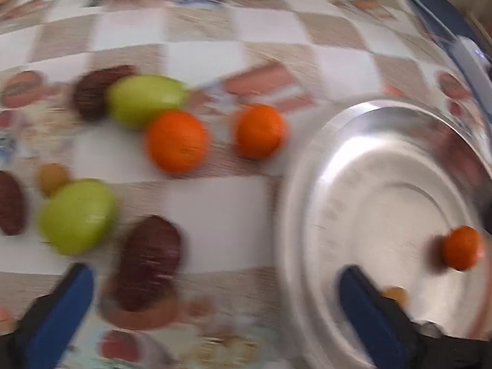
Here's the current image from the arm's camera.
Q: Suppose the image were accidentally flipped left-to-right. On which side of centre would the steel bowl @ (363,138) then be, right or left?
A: Left
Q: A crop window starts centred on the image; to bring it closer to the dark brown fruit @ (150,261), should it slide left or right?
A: Left
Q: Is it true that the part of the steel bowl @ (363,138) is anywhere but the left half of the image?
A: Yes
